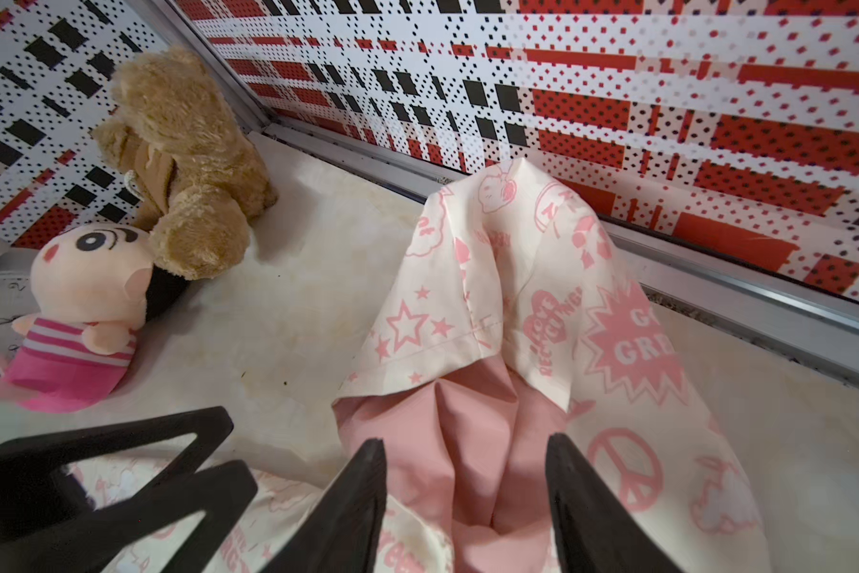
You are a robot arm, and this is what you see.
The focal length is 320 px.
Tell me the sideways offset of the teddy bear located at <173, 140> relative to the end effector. left by 233 mm
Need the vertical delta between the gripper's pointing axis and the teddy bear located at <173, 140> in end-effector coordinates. up by 68 mm
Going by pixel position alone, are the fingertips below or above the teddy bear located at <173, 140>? below
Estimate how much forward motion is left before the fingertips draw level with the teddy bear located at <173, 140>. approximately 212 mm
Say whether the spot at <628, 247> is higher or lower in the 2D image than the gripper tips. higher
